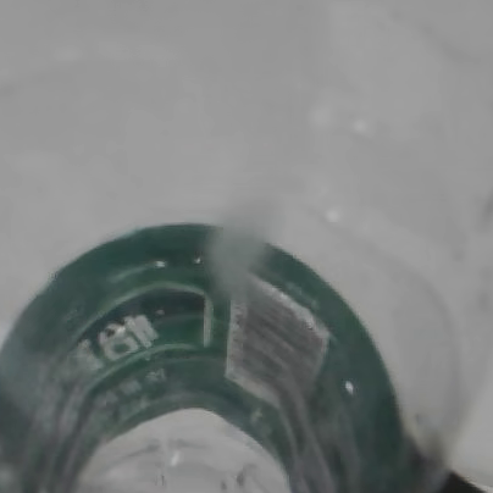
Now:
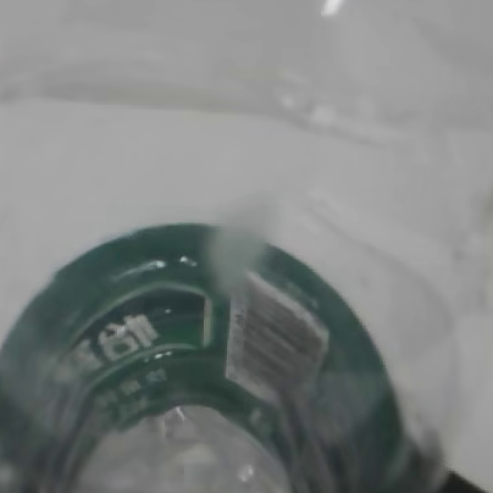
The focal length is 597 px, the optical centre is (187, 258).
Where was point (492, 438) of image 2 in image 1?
out of view
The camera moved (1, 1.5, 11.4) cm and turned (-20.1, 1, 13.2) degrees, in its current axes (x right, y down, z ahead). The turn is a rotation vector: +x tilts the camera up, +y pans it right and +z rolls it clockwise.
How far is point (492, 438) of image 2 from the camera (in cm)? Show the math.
In image 1: out of view, so can't triangulate
Estimated depth ~ 18.2 cm
